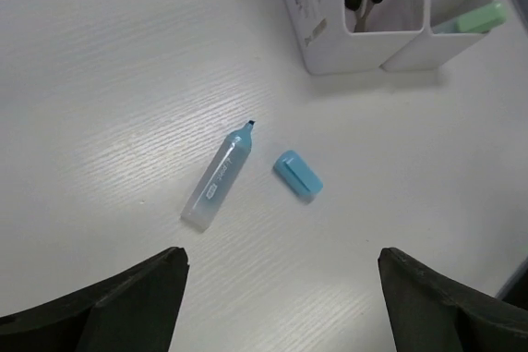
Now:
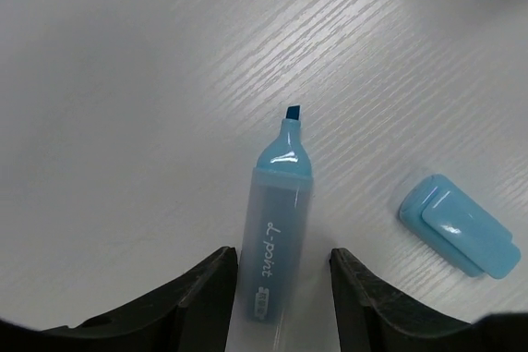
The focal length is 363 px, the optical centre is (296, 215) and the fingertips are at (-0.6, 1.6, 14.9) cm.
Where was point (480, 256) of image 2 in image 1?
[308, 184]
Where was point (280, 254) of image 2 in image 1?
[228, 172]
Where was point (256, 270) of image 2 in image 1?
[213, 176]
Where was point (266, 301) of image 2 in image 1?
[214, 191]
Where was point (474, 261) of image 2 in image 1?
[305, 185]
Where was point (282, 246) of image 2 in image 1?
[230, 169]
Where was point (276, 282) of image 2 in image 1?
[221, 182]
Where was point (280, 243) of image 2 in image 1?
[230, 168]
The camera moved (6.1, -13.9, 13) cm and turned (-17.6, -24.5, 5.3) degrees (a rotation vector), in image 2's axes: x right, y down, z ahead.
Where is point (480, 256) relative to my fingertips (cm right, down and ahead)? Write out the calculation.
Match in image 1: (308, 184)
Lens distortion: small
Without the rotation = (308, 184) rotated by (17.6, 24.5, -5.3) degrees = (476, 42)
Disparity in y = 42 - 256 = -214 px
Pixels from centre = 42 - 215 = -173 px
Depth = (focal length × move down - pixels from centre × move ahead) / disparity = (363 × (-13.9) - (-173) × 13) / (-214) = (-5045.7 - (-2249)) / (-214) = -2796.7 / (-214) = 13.1 cm
Right of the camera = (x - centre x) × depth / focal length = (480 - 296) × 13.1 / 363 = 6.6 cm
Down from the camera = (y - centre y) × depth / focal length = (256 - 215) × 13.1 / 363 = 1.5 cm
Offset = (right, down, depth) - fingertips = (6.6, 1.5, 13.1) - (-0.6, 1.6, 14.9) = (7.2, -0.1, -1.8) cm
Between the fingers? no
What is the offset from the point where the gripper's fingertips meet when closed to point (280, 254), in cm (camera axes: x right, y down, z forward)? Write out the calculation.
Match in image 1: (228, 172)
Lens distortion: small
Without the rotation = (228, 172) rotated by (17.6, 24.5, -5.3) degrees = (378, 48)
Disparity in y = 48 - 254 = -206 px
Pixels from centre = 48 - 215 = -167 px
Depth = (focal length × move down - pixels from centre × move ahead) / disparity = (363 × (-13.9) - (-167) × 13) / (-206) = (-5045.7 - (-2171)) / (-206) = -2874.7 / (-206) = 14.0 cm
Right of the camera = (x - centre x) × depth / focal length = (280 - 296) × 14.0 / 363 = -0.6 cm
Down from the camera = (y - centre y) × depth / focal length = (254 - 215) × 14.0 / 363 = 1.5 cm
Offset = (right, down, depth) - fingertips = (-0.6, 1.5, 14.0) - (-0.6, 1.6, 14.9) = (0.0, -0.1, -0.9) cm
Between the fingers? yes
